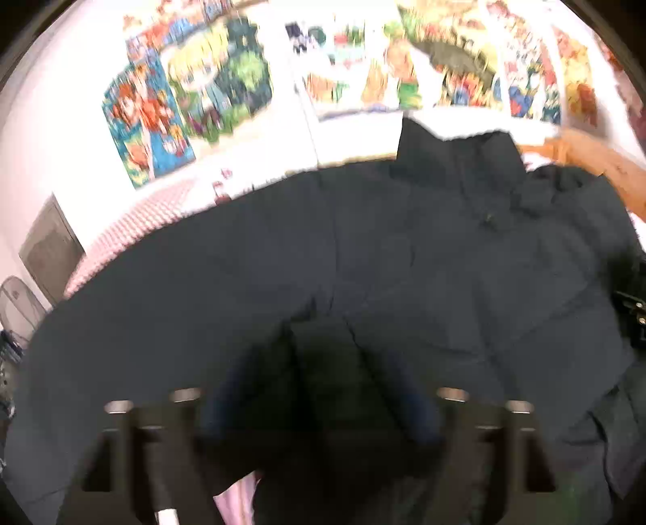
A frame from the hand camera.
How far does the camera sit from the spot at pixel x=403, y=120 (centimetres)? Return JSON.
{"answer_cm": 28.2}
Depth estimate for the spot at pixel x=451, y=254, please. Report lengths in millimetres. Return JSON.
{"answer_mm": 187}
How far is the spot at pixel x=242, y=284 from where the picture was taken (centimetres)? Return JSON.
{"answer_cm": 16.7}
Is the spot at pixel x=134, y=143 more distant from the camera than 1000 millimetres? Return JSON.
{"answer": false}
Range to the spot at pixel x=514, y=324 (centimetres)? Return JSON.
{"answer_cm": 12.5}
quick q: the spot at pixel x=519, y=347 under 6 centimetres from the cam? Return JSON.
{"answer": false}
